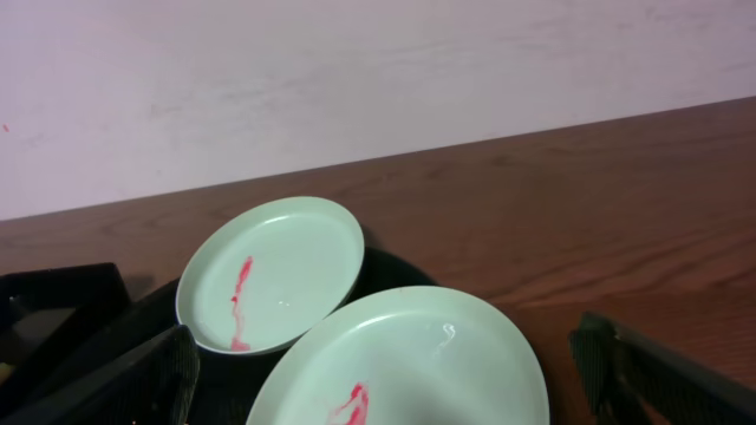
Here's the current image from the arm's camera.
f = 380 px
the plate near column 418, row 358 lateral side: right
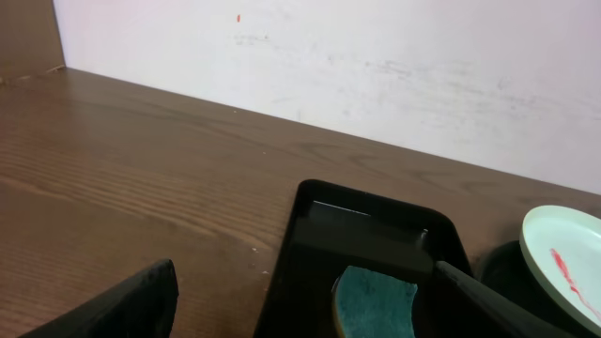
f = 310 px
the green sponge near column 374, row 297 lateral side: right
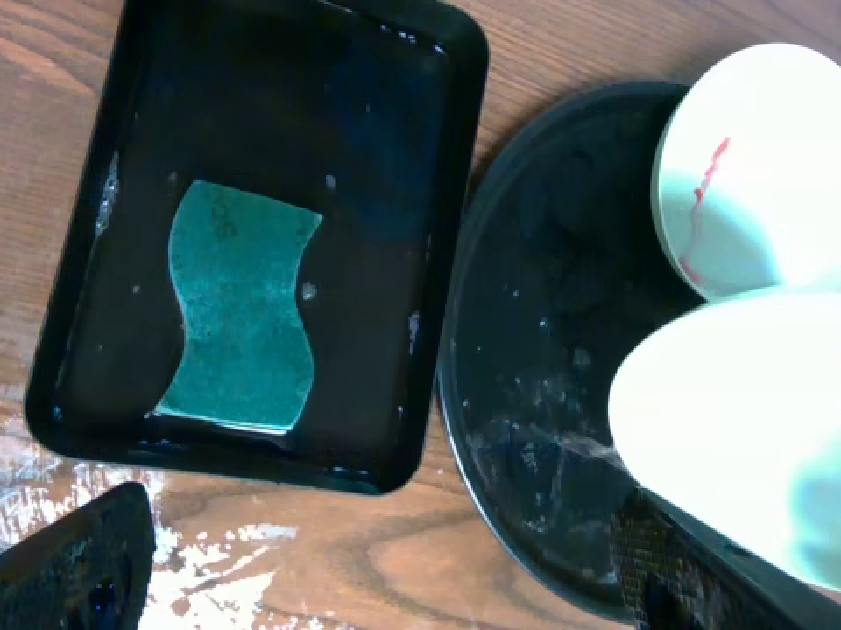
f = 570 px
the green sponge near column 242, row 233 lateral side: left
